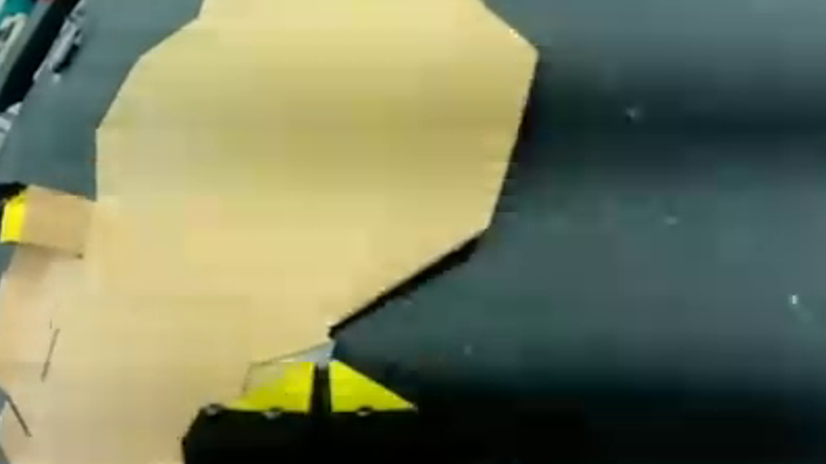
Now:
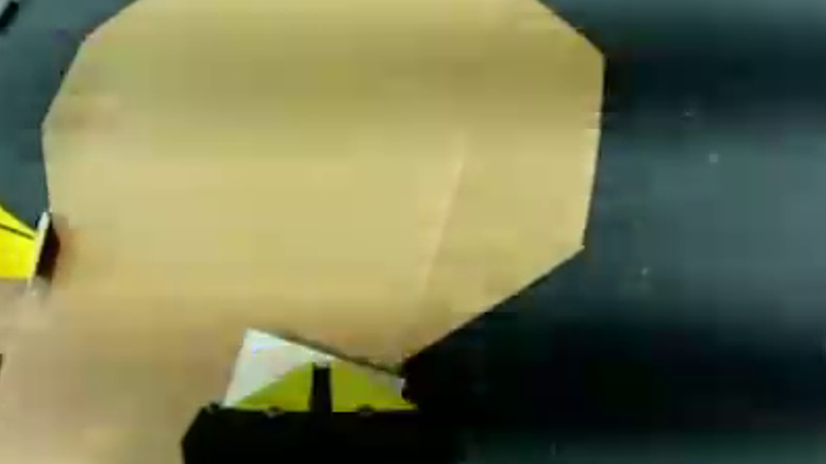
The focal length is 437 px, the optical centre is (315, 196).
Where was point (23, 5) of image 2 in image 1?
[83, 45]
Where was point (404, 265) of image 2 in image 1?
[365, 222]
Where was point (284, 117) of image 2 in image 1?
[285, 116]
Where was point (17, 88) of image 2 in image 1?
[80, 109]
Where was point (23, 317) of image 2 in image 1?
[75, 294]
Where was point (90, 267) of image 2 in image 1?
[133, 246]
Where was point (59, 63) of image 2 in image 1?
[116, 87]
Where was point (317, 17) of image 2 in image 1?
[315, 36]
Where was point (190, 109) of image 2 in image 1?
[217, 116]
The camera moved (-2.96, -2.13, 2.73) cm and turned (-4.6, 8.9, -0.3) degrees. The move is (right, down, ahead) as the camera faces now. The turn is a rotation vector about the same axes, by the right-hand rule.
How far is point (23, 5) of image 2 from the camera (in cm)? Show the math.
In image 1: (83, 45)
Lens distortion: too large to triangulate
Depth ≈ 36.4 cm
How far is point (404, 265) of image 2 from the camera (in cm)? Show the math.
In image 1: (365, 222)
Lens distortion: small
Corrected for the turn = (365, 222) rotated by (4.6, -8.9, 0.3) degrees = (297, 187)
Parallax in x = 297 - 404 = -107 px
Pixels from centre = 297 - 315 = -18 px
Depth = (focal length * move right - pixels from centre * move ahead) / parallax = (437 * (-2.96) - (-18) * 2.73) / (-107) = (-1293.52 - (-49.14)) / (-107) = -1244.38 / (-107) = 11.6 cm
